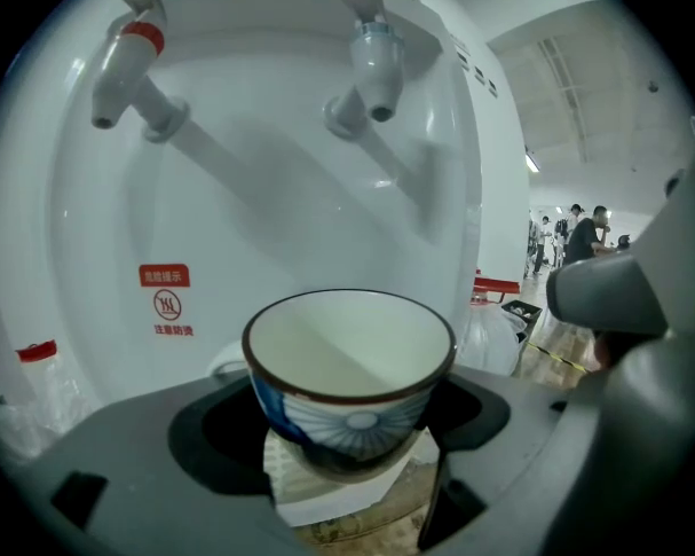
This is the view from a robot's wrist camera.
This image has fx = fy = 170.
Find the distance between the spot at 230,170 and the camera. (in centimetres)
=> 7.1 centimetres
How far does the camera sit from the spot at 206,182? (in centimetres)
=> 6.8 centimetres
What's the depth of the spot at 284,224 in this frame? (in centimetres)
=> 8.9 centimetres
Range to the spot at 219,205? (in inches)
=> 2.9 inches
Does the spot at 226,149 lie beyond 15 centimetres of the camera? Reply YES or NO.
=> NO
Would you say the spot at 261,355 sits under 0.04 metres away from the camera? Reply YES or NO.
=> NO
